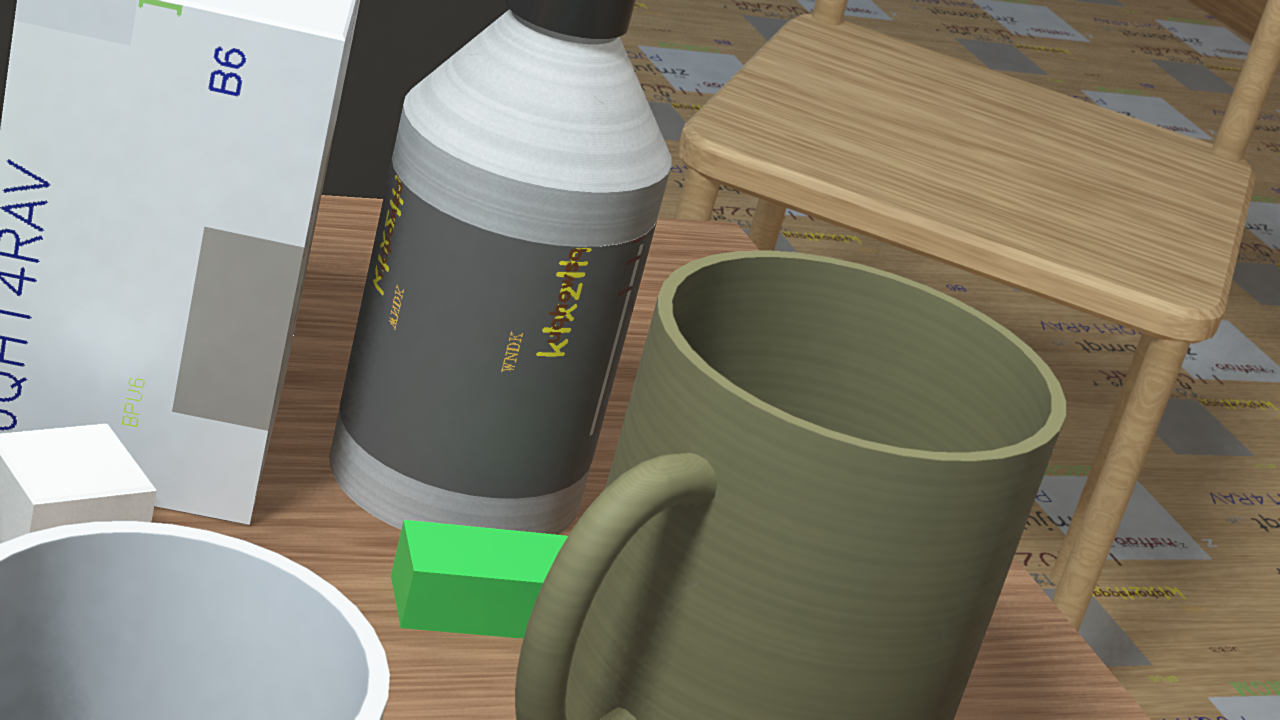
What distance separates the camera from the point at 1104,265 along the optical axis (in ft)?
5.94

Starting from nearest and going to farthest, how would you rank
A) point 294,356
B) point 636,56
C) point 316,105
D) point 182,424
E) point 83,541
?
point 83,541 < point 316,105 < point 182,424 < point 294,356 < point 636,56

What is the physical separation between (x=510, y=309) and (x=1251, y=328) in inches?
101.81

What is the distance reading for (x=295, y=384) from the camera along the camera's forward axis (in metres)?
0.64

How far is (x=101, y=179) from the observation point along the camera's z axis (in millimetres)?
534

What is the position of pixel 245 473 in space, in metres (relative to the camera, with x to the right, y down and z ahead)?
(-0.094, 0.027, 0.570)

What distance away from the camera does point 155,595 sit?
1.260ft

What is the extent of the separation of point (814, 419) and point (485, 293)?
0.275 feet

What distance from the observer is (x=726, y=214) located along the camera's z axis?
9.627 ft

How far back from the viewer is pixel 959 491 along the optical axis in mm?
457

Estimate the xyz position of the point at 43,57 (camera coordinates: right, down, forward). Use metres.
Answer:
(-0.130, -0.066, 0.521)

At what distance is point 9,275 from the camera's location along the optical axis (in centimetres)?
54.5

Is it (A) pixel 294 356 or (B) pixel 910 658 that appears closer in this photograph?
(B) pixel 910 658

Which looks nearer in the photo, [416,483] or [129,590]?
[129,590]

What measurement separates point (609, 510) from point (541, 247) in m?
0.12

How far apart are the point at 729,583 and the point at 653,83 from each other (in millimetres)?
2848

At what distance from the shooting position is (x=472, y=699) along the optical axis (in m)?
0.54

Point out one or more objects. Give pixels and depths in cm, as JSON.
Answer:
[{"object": "bottle", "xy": [503, 275], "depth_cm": 55.8}]
